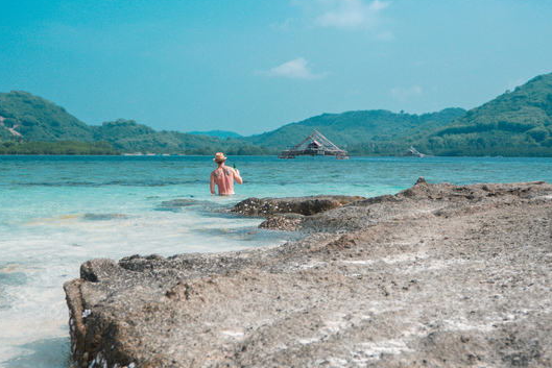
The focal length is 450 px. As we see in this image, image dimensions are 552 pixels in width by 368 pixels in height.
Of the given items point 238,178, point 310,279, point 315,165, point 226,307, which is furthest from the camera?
point 315,165

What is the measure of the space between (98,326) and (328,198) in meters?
9.46

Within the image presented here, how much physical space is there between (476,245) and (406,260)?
910mm

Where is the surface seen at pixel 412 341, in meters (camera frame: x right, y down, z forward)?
(0.77, 0.89, 2.69)

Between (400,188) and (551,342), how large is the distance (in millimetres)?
24689

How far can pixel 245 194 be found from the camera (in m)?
21.0

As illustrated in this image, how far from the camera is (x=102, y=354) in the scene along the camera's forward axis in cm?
293

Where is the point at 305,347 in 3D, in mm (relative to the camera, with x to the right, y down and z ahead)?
(157, 930, 2623)

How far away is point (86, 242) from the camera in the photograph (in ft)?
28.3

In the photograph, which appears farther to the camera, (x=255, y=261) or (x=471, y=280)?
(x=255, y=261)

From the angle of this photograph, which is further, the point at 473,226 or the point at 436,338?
the point at 473,226

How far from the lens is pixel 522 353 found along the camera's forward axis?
8.31 feet

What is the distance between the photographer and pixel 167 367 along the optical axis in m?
2.51

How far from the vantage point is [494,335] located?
9.05 ft

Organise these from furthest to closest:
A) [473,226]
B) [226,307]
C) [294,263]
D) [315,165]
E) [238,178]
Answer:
[315,165], [238,178], [473,226], [294,263], [226,307]

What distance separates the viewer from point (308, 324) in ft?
9.54

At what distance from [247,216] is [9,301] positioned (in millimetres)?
7624

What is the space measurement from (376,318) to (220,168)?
45.2 ft

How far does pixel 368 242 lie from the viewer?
5423mm

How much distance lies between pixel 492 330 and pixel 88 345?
2699 mm

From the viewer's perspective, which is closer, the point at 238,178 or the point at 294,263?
the point at 294,263

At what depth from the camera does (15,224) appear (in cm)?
1082

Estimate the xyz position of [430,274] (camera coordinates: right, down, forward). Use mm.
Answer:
(1307, 777, 4058)
